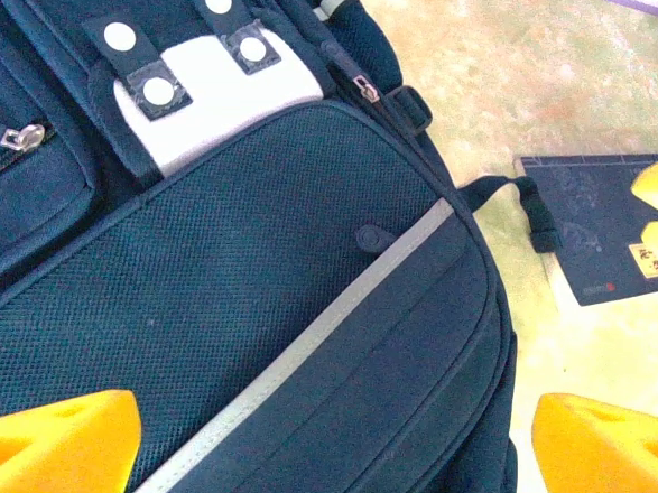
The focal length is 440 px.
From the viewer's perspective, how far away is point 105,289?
192mm

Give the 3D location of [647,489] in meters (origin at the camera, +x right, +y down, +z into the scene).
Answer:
(0.045, 0.034, 0.062)

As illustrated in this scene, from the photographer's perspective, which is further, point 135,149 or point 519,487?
point 519,487

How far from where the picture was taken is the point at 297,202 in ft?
0.737

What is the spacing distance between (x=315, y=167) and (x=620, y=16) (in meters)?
0.466

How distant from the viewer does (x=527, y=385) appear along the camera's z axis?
31.3cm

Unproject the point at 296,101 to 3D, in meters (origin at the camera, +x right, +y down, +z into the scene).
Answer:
(-0.018, -0.082, 0.251)

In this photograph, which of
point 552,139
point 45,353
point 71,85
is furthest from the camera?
point 552,139

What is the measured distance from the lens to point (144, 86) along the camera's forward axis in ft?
0.722

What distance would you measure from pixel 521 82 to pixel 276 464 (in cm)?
38.5

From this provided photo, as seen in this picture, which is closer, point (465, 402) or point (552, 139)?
point (465, 402)

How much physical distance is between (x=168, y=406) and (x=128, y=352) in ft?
0.096

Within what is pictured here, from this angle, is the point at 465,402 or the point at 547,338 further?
the point at 547,338

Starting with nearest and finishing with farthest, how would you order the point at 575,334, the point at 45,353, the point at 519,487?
the point at 45,353 → the point at 519,487 → the point at 575,334

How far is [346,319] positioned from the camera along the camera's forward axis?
0.693 feet

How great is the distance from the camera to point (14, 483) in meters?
0.060

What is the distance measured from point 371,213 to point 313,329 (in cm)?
7.0

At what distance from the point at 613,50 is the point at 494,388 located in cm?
41.4

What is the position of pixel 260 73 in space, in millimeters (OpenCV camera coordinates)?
(-38, -97, 247)

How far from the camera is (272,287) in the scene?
0.211m

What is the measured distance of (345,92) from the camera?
27.3cm

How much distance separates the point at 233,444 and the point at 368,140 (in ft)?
0.550

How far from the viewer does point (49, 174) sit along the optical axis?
19.9 centimetres
